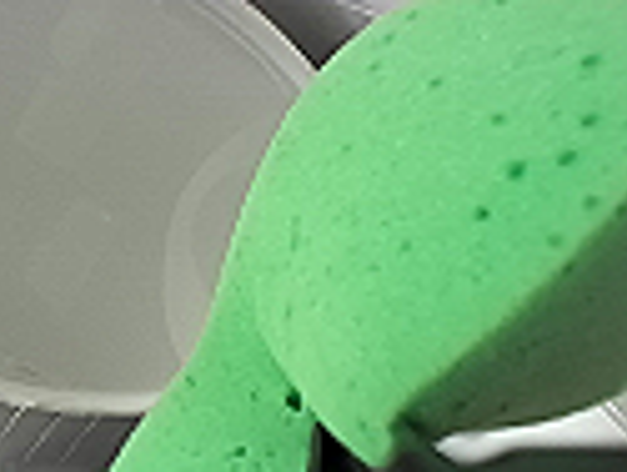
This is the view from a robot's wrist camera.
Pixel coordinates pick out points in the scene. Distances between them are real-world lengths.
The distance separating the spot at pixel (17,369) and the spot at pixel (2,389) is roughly 17 millimetres.
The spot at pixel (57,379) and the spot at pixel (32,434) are 622 millimetres apart.
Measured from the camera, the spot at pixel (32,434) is 790 millimetres away.
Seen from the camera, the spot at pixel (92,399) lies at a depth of 344 millimetres.
